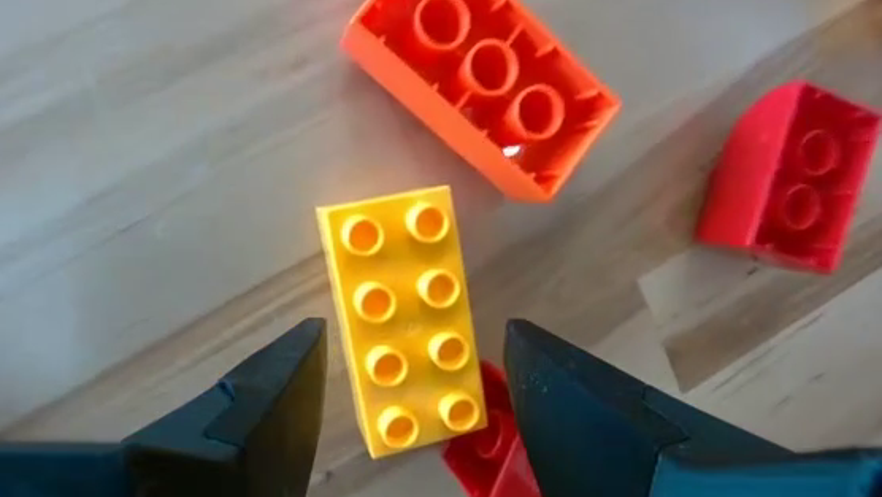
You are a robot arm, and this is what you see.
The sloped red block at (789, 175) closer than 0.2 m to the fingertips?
yep
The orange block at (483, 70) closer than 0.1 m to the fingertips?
yep
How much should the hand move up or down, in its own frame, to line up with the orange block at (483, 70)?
In the gripper's own frame, the vertical correction needed to align with the orange block at (483, 70) is 0.055 m up.
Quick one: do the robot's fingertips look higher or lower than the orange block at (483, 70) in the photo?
In the photo, the robot's fingertips appear lower than the orange block at (483, 70).
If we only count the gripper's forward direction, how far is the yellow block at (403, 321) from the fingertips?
The yellow block at (403, 321): 0.014 m.
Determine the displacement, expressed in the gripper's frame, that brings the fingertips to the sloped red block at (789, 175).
You'd move 0.108 m right, 0.027 m up and 0.050 m forward.
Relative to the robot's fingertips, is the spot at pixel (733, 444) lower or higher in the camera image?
In the camera image, the spot at pixel (733, 444) appears lower than the robot's fingertips.
